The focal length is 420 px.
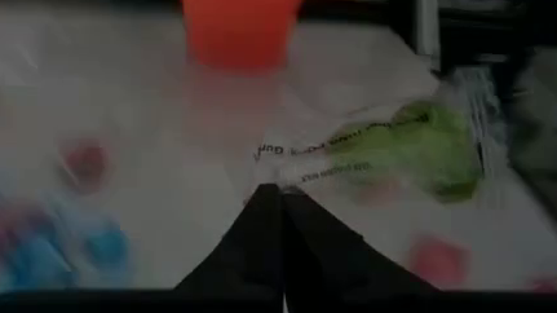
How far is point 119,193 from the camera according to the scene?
284mm

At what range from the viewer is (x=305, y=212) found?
0.09m

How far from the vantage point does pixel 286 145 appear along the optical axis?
35.2 cm

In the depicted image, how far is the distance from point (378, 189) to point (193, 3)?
0.24 m

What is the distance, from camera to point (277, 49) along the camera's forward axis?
433 mm

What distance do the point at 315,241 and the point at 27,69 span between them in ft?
1.38

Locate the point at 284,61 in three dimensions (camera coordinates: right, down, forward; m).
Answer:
(0.007, -0.109, 0.476)

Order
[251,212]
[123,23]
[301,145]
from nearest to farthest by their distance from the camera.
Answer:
[251,212] → [301,145] → [123,23]

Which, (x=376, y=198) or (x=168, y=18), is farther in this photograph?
(x=168, y=18)

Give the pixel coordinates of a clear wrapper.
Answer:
(415,151)

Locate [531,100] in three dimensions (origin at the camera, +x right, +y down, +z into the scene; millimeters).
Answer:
(1349, -303, 2317)

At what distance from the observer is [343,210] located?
11.85 inches

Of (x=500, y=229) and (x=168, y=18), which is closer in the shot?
(x=500, y=229)

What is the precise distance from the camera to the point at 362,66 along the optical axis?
1.592 ft

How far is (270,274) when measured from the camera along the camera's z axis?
63 millimetres

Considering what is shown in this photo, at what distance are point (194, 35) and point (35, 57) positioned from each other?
0.17m

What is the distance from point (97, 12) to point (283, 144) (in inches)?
13.62

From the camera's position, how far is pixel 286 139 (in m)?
0.36
